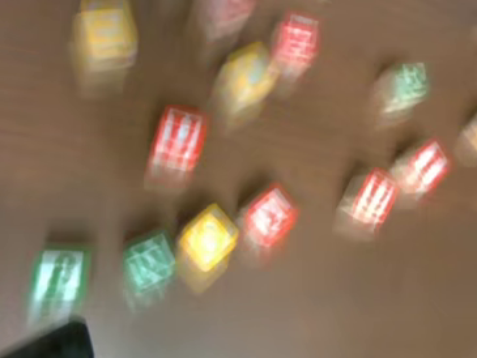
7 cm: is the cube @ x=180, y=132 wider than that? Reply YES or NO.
NO.

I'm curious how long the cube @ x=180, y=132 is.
6.0 cm.

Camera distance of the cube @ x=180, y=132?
29.3 cm.

